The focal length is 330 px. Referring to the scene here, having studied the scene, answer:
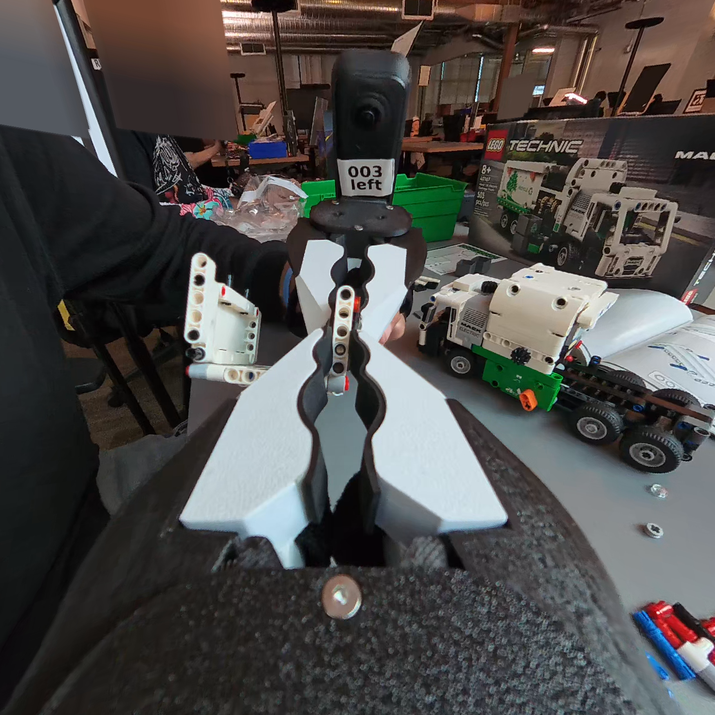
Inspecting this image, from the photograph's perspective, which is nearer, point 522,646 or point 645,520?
point 522,646

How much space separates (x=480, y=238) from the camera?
632mm

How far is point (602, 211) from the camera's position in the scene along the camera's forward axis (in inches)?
17.34

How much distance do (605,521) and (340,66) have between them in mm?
299

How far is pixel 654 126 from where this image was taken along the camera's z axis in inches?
14.86

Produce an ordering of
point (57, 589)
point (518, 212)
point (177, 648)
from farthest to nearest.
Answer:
point (518, 212) > point (57, 589) > point (177, 648)

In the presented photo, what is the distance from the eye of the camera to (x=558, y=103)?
15.212ft

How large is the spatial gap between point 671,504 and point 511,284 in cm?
17.1

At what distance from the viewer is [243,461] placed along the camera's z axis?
75 mm

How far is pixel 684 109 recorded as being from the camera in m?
4.862

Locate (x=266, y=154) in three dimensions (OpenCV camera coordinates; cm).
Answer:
(-71.8, -157.9, 261.0)

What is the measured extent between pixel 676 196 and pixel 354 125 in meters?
0.386

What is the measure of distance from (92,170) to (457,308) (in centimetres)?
35.9

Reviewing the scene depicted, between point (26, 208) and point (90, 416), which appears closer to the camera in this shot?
point (26, 208)

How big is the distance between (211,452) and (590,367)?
314mm

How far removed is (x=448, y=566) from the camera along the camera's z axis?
58 millimetres

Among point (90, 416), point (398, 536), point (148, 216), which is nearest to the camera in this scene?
point (398, 536)

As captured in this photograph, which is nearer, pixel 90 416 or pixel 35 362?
pixel 35 362

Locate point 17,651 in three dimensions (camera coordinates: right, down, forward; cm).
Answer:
(-22.6, 19.5, 20.4)

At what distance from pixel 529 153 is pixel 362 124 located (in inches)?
16.81

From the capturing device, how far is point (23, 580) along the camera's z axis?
0.215 meters

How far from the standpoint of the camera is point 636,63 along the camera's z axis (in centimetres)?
510.1

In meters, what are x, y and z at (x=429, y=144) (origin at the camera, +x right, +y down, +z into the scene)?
(0.659, -1.954, 3.142)
